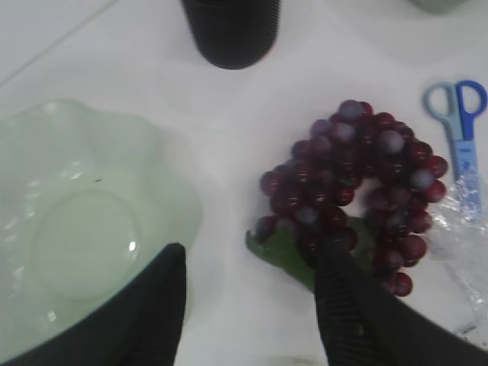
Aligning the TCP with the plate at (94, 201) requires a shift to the left.
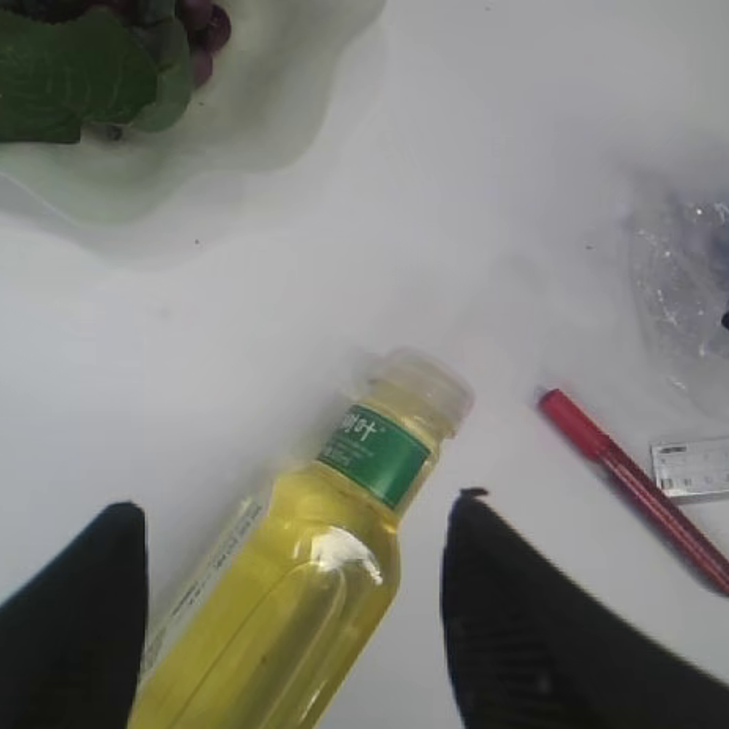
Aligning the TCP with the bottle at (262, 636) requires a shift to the left.
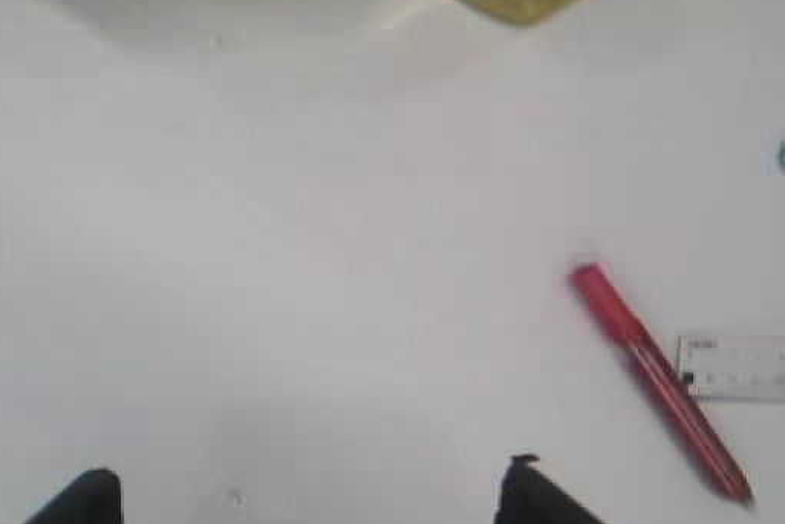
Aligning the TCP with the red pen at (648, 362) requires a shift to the right.
